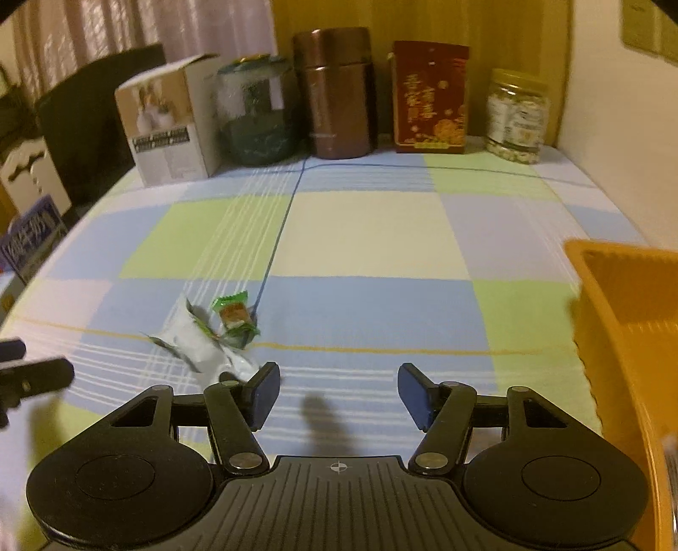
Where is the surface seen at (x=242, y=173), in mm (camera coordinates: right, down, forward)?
(-141, -178, 430)

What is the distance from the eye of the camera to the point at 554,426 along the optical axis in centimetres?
6.6

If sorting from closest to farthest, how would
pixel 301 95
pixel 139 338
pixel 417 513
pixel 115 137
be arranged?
pixel 417 513 < pixel 139 338 < pixel 301 95 < pixel 115 137

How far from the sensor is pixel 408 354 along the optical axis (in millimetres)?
203

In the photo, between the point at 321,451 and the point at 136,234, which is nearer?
the point at 321,451

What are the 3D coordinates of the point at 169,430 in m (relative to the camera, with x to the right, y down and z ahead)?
(-0.040, 0.033, 0.063)

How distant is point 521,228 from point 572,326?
13.0 cm

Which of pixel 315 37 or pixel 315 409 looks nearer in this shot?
pixel 315 409

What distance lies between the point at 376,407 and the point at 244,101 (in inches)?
16.23

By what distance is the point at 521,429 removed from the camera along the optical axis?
0.063 m

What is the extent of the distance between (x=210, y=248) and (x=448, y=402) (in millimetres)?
287

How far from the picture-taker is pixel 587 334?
0.535ft

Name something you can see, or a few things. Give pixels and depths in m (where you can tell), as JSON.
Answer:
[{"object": "orange plastic basket", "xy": [623, 321]}, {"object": "table", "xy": [373, 229], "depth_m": 0.303}]

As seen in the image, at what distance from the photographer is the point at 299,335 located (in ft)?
0.728

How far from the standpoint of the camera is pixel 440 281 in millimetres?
246

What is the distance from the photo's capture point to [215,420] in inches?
2.86

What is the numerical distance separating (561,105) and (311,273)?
0.558 meters

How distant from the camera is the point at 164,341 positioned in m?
0.219
